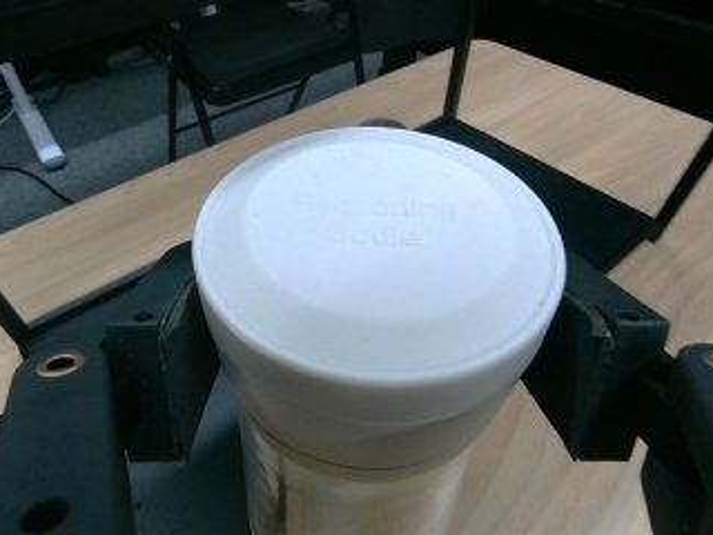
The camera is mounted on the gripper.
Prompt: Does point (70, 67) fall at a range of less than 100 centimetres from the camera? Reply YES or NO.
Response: NO

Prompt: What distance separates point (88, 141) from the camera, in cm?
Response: Close to 173.0 centimetres.

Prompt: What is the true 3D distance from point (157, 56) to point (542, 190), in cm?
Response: Straight line: 231.0 centimetres.

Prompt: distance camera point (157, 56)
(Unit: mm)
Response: Roughly 2193 millimetres from the viewpoint.

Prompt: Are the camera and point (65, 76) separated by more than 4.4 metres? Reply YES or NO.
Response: NO

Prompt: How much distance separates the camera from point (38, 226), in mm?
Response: Roughly 351 millimetres.

